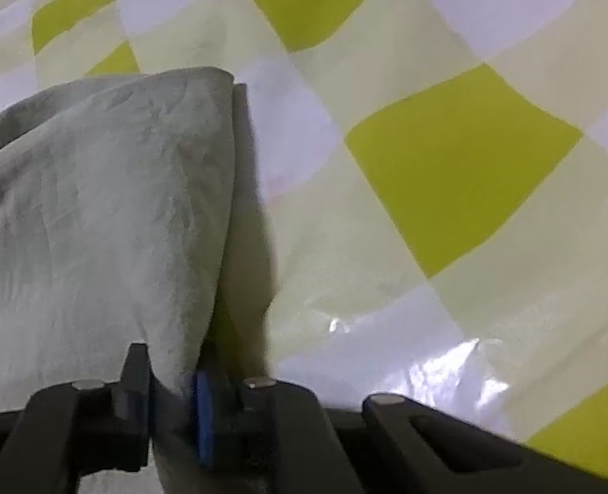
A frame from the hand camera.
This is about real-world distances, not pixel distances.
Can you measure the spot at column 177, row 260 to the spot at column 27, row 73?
19.9cm

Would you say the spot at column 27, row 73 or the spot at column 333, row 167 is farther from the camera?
The spot at column 27, row 73

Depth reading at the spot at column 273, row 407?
9.3cm

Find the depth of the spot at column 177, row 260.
14.3cm

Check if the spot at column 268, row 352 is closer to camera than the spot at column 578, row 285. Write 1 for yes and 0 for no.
0

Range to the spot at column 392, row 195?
16.5cm

